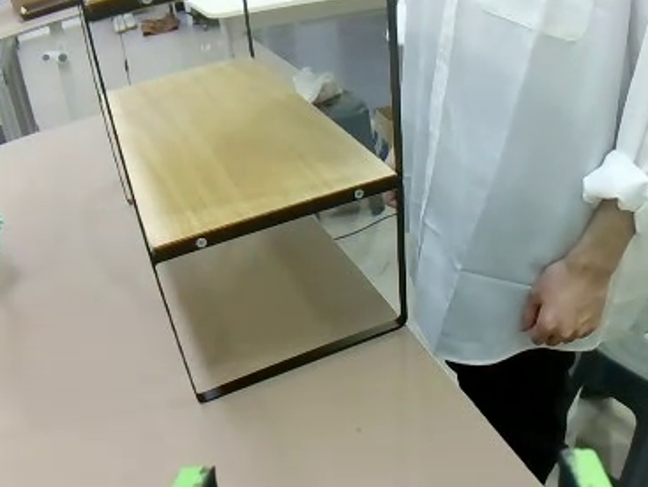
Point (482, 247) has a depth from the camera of 0.655m.
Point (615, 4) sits 0.486m from the camera.
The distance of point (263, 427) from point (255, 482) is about 0.055m.
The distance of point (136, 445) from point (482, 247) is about 0.395m.
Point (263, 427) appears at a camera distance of 0.509m.
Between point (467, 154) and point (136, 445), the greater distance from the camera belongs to point (467, 154).
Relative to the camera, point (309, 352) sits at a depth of 0.572m.
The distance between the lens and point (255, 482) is 0.464m.
